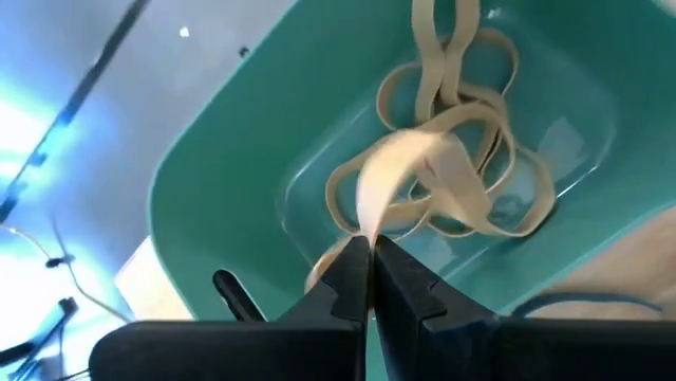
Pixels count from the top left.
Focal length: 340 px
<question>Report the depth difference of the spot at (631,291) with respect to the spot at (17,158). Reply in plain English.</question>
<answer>Something like -1.586 m.</answer>
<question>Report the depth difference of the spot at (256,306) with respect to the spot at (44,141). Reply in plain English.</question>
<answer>Something like -1.517 m.</answer>
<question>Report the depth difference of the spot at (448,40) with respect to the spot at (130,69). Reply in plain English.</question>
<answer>Something like -1.299 m.</answer>
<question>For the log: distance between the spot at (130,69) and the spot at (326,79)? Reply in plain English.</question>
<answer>Estimated: 1.679 m.</answer>
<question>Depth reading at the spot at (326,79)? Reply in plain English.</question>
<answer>0.226 m or so.</answer>
